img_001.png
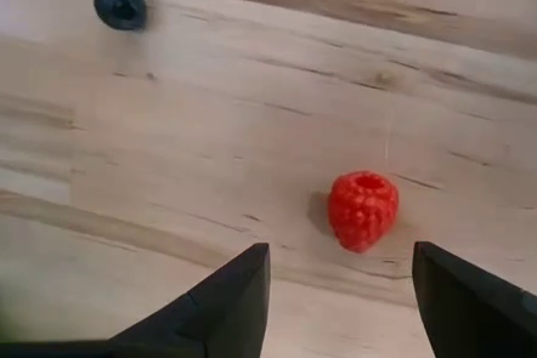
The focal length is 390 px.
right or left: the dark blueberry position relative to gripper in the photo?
left
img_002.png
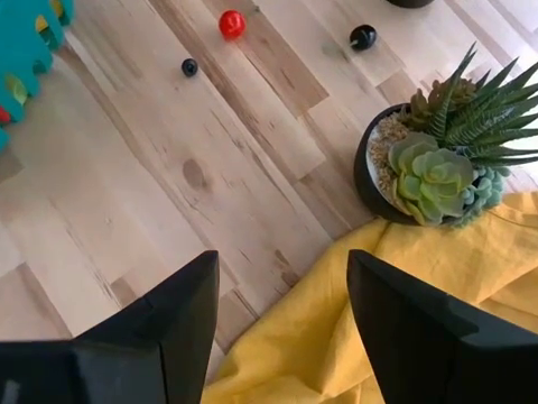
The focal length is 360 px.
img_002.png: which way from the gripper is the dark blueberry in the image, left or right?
right
